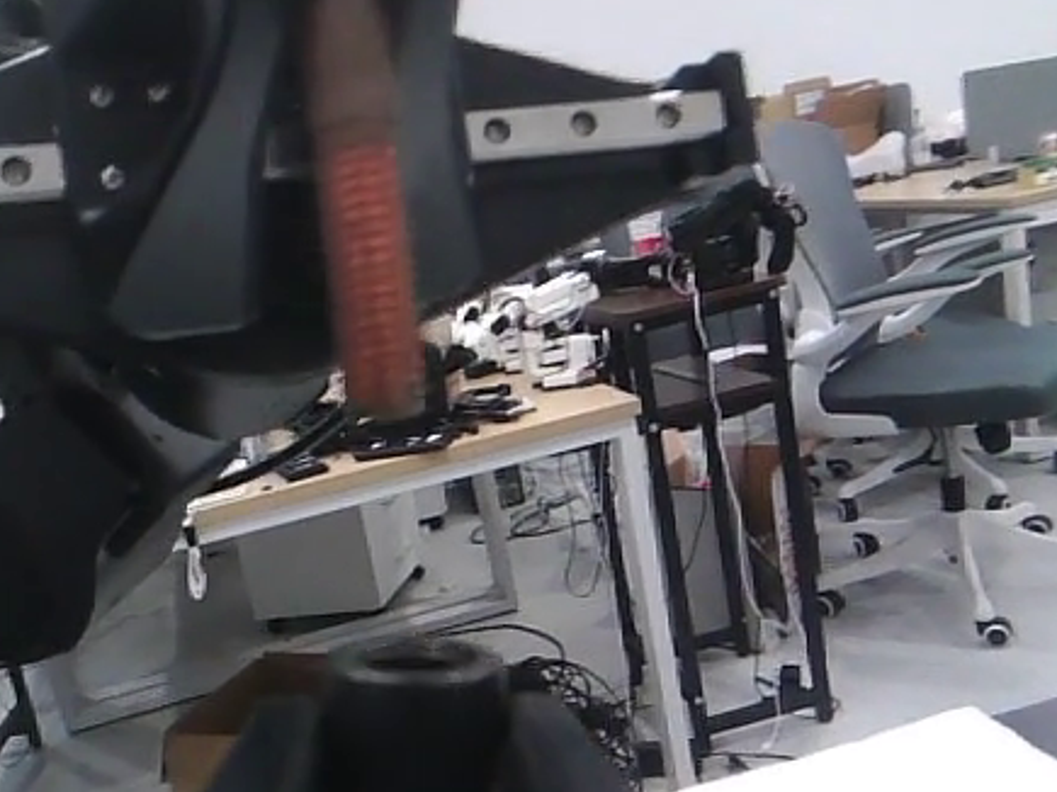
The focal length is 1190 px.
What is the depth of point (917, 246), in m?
3.016
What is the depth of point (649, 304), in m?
2.080
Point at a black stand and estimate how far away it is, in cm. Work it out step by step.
Position in the image: (674, 387)
Endpoints: (685, 297), (746, 725)
Size in the image = sqrt((746 - 685)^2 + (725 - 297)^2) = 432 px
True size: about 81.8 cm
Depth = focal length * true size / size in the image = 1190 * 81.8 / 432 = 225.3 cm
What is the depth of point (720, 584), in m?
2.504
